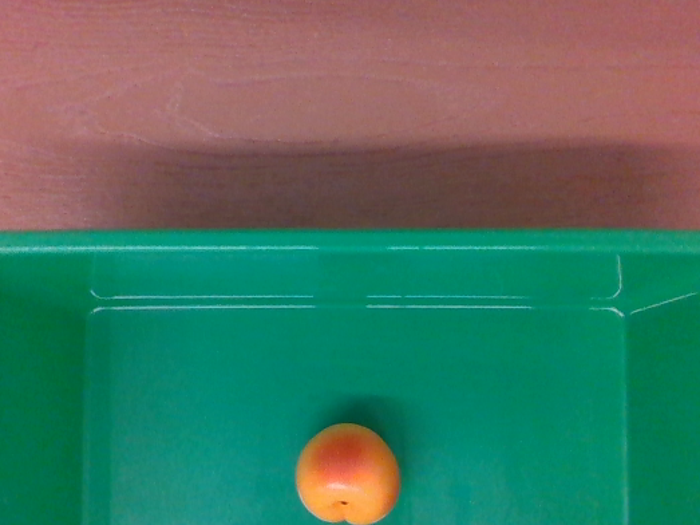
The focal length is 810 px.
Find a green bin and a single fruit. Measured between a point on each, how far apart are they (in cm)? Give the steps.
Green bin: at (16, 423), depth ≈ 44.9 cm
Single fruit: at (348, 474), depth ≈ 46.4 cm
Offset in the image plane ≈ 18.5 cm
Depth offset = 46.4 − 44.9 = 1.5 cm
Total distance = √(offset in the image plane² + depth offset²) = √(18.5² + 1.5²) = 18.6 cm
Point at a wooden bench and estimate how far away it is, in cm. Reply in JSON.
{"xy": [284, 102], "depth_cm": 53.0}
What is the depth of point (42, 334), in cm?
47.7
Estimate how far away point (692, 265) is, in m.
0.406
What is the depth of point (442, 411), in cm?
51.9
